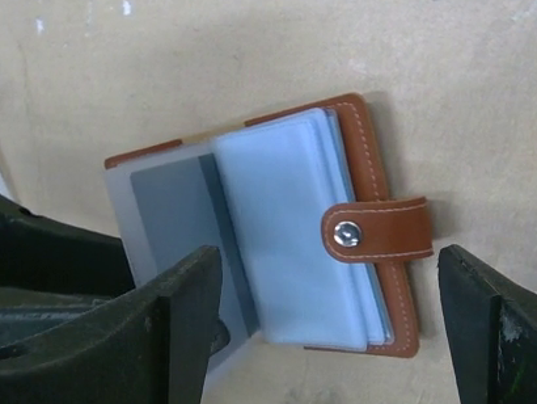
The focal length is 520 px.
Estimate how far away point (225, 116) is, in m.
0.229
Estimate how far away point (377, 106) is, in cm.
19.3
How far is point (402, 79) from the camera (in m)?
0.185
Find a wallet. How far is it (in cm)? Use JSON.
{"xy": [286, 189], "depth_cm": 20.9}
